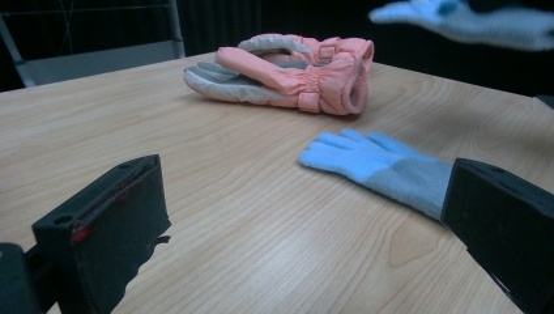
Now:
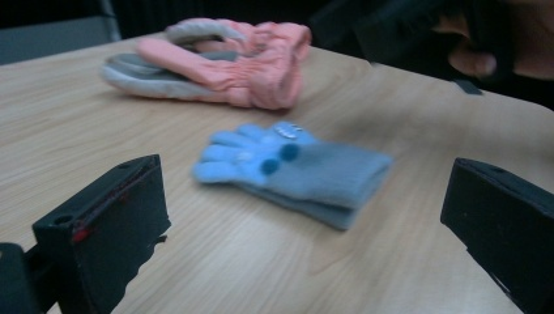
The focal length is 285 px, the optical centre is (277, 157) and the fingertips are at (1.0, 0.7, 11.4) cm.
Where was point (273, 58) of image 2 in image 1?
[343, 66]
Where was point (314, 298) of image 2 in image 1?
[396, 290]
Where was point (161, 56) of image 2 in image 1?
[239, 62]
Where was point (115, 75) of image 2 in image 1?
[196, 79]
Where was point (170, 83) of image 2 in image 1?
[245, 87]
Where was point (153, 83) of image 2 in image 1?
[229, 86]
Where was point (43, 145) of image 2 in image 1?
[135, 135]
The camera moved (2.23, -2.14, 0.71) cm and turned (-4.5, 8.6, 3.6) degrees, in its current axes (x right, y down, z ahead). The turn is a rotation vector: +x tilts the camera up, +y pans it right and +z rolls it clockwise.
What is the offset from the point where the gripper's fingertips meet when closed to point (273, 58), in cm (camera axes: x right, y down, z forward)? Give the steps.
Same point in image 1: (343, 66)
Lens distortion: small
With the camera's turn undone = (343, 66) rotated by (4.5, -8.6, -3.6) degrees = (294, 40)
Disparity in x = 294 - 273 = 21 px
Pixels from centre = 294 - 277 = 17 px
Depth = (focal length * move right - pixels from centre * move ahead) / disparity = (285 * 2.23 - 17 * 0.71) / 21 = (635.55 - 12.07) / 21 = 623.48 / 21 = 29.7 cm
Right of the camera = (x - centre x) * depth / focal length = (273 - 277) * 29.7 / 285 = -0.4 cm
Down from the camera = (y - centre y) * depth / focal length = (58 - 157) * 29.7 / 285 = -10.3 cm
From the fingertips = (right, down, depth) - fingertips = (-0.4, -10.3, 29.7) - (1.0, 0.7, 11.4) = (-1.4, -11.0, 18.3) cm
Between the fingers? no
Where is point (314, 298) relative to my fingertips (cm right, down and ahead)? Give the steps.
Same point in image 1: (396, 290)
Lens distortion: small
With the camera's turn undone = (396, 290) rotated by (4.5, -8.6, -3.6) degrees = (352, 252)
Disparity in y = 252 - 298 = -46 px
Pixels from centre = 252 - 157 = 95 px
Depth = (focal length * move down - pixels from centre * move ahead) / disparity = (285 * (-2.14) - 95 * 0.71) / (-46) = (-609.9 - 67.45) / (-46) = -677.35 / (-46) = 14.7 cm
Right of the camera = (x - centre x) * depth / focal length = (314 - 277) * 14.7 / 285 = 1.9 cm
Down from the camera = (y - centre y) * depth / focal length = (298 - 157) * 14.7 / 285 = 7.3 cm
From the fingertips = (right, down, depth) - fingertips = (1.9, 7.3, 14.7) - (1.0, 0.7, 11.4) = (0.9, 6.6, 3.3) cm
Between the fingers? no
